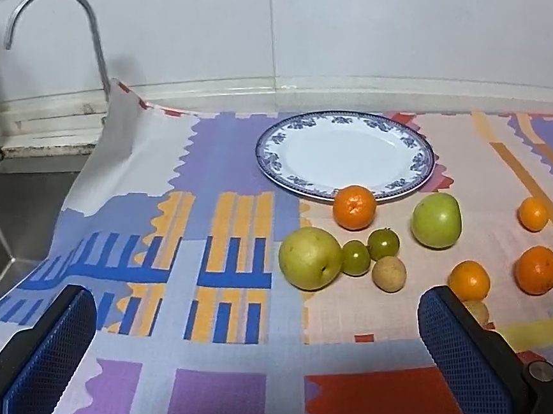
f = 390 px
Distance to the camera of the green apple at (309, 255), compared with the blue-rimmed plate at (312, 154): closer.
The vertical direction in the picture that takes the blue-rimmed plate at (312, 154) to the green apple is down.
